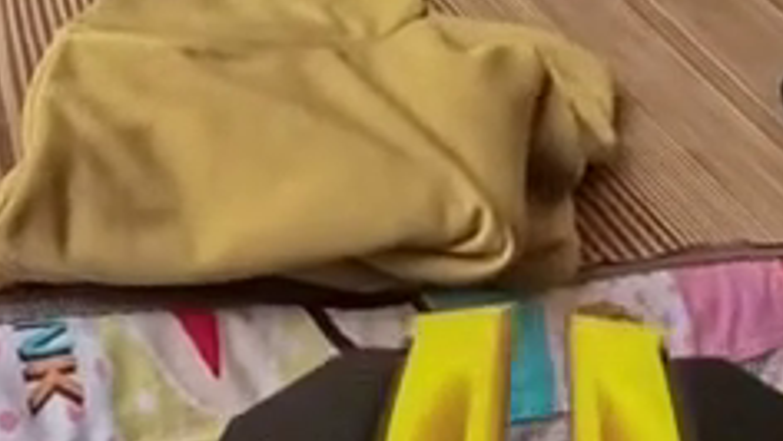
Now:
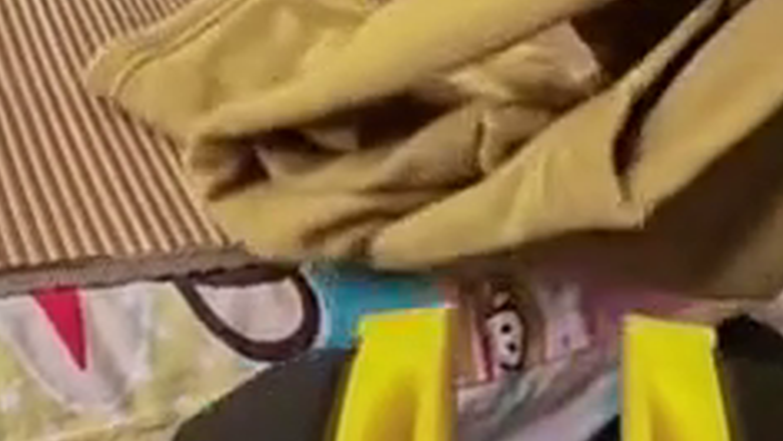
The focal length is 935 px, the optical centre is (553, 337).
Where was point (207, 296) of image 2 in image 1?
[335, 317]
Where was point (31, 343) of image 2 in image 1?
[168, 352]
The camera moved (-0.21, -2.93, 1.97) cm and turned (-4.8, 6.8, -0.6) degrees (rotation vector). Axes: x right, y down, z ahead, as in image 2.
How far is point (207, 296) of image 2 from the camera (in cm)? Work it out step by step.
In image 1: (335, 317)
Lens distortion: too large to triangulate
Depth by eye ≈ 39.8 cm
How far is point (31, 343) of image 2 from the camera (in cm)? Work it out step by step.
In image 1: (168, 352)
Lens distortion: too large to triangulate
Depth by eye ≈ 33.8 cm
